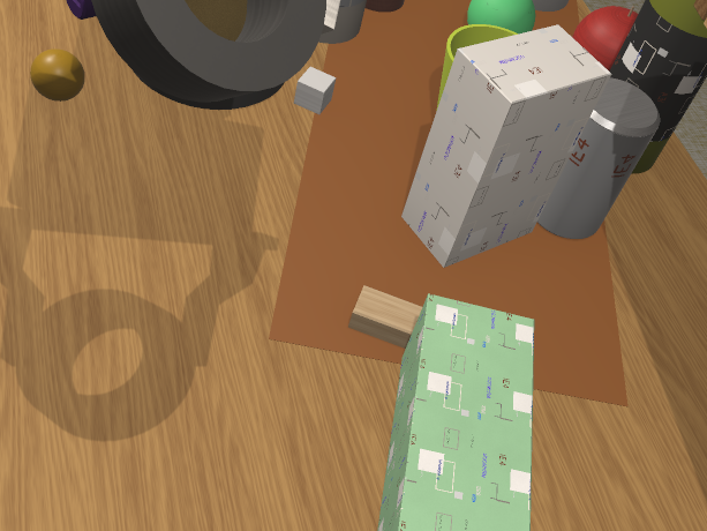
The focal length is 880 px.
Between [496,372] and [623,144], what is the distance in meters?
0.222

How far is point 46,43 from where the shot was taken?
2.484 feet

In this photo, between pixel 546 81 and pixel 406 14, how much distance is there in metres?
0.350

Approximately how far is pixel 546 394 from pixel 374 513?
16.0cm

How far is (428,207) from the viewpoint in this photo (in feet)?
2.192

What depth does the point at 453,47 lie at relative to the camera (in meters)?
0.728

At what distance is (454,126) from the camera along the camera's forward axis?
0.610m

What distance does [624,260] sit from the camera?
72.3cm

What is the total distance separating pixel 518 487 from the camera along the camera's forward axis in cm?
48.0

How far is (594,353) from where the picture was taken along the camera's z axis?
25.61 inches

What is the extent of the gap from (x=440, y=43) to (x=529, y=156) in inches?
11.46

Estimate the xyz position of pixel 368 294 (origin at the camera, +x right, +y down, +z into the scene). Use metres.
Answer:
(0.011, 0.021, 0.620)

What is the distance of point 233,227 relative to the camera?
26.13 inches

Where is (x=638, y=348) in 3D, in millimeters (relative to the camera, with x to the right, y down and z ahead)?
(218, 63, 663)

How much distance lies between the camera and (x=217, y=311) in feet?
2.007

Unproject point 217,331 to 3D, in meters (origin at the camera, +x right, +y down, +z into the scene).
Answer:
(-0.092, 0.045, 0.601)

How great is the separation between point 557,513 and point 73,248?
0.372m

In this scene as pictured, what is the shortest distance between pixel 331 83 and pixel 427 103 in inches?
3.91
